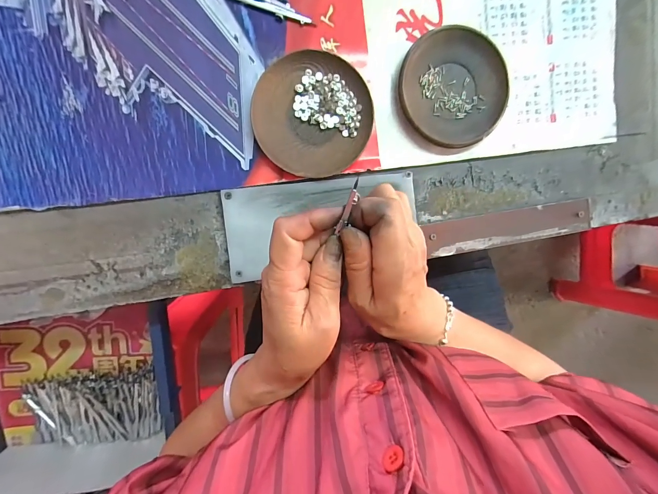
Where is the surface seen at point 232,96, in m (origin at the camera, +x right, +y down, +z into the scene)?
(-0.094, -0.147, 0.304)

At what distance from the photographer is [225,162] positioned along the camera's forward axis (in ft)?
1.014

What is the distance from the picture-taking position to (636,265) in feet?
3.837

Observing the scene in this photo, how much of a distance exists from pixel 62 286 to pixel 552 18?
0.579 meters

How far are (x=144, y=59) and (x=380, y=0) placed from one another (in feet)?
0.777

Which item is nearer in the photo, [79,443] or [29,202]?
[29,202]

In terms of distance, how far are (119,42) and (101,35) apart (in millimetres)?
17

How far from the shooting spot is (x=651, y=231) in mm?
1102

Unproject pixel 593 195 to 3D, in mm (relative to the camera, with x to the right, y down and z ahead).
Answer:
(308, -60, 362)

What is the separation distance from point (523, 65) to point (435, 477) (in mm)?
393

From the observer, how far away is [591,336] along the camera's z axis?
1.187 metres

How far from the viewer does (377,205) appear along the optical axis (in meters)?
0.196

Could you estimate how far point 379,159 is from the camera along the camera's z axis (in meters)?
0.325

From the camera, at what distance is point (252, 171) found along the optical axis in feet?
1.026

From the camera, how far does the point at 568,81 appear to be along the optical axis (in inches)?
13.59

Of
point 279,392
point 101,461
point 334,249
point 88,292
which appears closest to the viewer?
point 334,249

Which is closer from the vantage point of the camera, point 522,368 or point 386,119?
point 522,368

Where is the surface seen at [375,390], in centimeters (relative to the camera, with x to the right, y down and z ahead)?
(3.0, 9.3, 20.3)

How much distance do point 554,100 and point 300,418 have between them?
1.345 ft

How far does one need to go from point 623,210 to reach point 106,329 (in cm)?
71.7

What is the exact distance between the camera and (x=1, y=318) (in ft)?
0.992

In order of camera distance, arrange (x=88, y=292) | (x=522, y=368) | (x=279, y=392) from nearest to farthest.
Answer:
(x=279, y=392) < (x=522, y=368) < (x=88, y=292)

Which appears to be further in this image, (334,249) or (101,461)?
(101,461)
